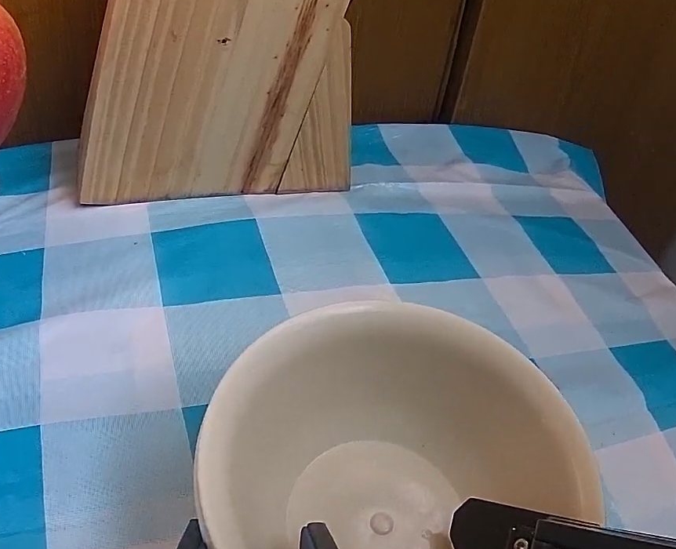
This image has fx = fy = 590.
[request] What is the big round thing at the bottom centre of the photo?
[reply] A cream-coloured bowl.
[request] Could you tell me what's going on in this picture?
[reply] A cream-coloured bowl sits on a blue-and-white checked tablecloth, with a light wooden object behind it, part of something red at the left edge and dark gripper parts at the bottom.
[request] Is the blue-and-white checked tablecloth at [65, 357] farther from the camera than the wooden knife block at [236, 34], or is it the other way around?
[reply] I'd go with the wooden knife block.
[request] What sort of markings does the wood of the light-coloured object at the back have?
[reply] It has streaky grain with a darker brown band and a small knot.
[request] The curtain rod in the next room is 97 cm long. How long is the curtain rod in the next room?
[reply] 97 cm
